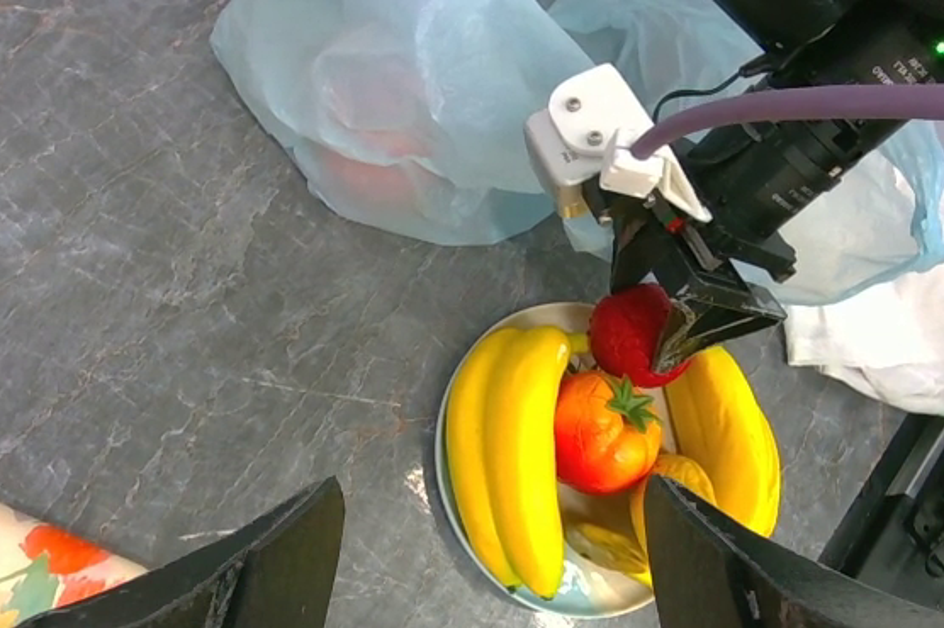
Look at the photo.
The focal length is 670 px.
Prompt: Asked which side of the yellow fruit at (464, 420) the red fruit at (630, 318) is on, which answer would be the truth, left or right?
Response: Right.

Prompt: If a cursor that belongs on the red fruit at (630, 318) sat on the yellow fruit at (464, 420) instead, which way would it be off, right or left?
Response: Left.

